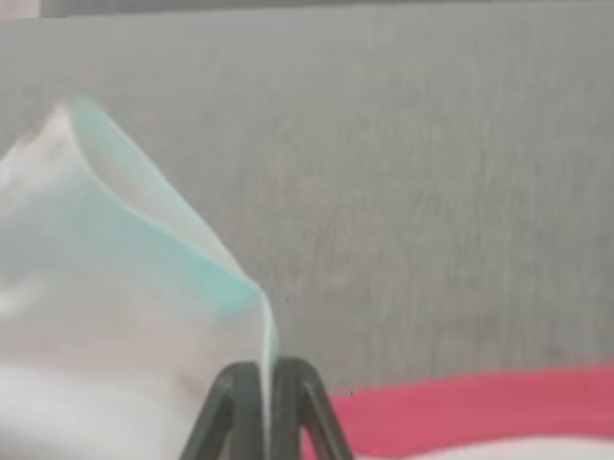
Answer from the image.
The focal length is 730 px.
what is distance of pixel column 423, row 235 to the camera
In centimetres, please. Round it. -> 20 cm
Pixel column 486, row 227 to pixel column 530, row 27, how far in centimetres? Round it. -> 12 cm
the depth at pixel column 486, row 227 in centimetres? Round it. -> 20 cm
Estimate the camera's range to pixel column 366, row 308. In centimetres, please. Round it. -> 18 cm
What's the distance from my viewpoint to pixel column 530, row 27 in centimetres? Round it. -> 28 cm
I want to know how far pixel column 54, row 364 is from the camera. In centimetres, please. Round it. -> 10 cm
the camera and pixel column 466, row 339 more than 40 cm apart? (yes/no) -> No
Can you measure pixel column 88, row 361 to pixel column 466, row 339 in centimetres? Round it. -> 9 cm
